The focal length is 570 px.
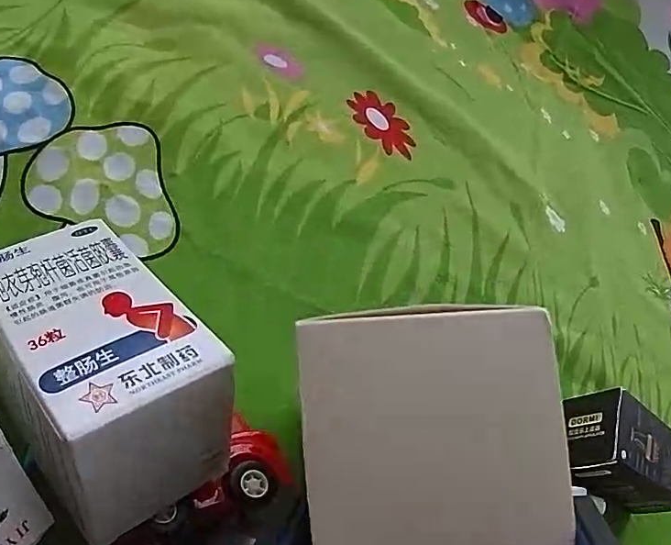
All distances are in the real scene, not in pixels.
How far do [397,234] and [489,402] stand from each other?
0.156 metres

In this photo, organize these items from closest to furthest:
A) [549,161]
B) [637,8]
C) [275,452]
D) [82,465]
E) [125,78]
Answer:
1. [82,465]
2. [275,452]
3. [125,78]
4. [549,161]
5. [637,8]

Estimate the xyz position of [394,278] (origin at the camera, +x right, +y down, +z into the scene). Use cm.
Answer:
(2.4, 0.2, 23.5)

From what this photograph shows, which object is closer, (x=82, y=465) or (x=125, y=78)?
(x=82, y=465)

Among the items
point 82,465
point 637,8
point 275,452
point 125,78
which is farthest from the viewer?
point 637,8

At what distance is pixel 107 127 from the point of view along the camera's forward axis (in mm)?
187

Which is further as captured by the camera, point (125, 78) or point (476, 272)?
point (476, 272)

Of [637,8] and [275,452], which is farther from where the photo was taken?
[637,8]

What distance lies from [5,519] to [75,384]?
1.28 inches

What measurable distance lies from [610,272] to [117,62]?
0.307 m

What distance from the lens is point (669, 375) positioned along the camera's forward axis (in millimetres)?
340

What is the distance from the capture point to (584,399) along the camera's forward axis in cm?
24.6

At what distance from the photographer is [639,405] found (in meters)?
0.235

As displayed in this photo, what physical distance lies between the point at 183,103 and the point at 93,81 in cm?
3.8

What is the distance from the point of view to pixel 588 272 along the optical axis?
0.318 metres

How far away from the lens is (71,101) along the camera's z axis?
7.10 inches

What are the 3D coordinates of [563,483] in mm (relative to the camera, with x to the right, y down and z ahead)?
(40, 37, 89)

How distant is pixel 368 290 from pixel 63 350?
141 millimetres

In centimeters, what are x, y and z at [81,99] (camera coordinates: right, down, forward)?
(-9.3, -6.4, 18.3)

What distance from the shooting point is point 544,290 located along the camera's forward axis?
287 millimetres

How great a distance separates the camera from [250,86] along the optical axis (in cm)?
23.2

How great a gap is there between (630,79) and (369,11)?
0.259 m

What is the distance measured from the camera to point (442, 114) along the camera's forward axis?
29.8 cm
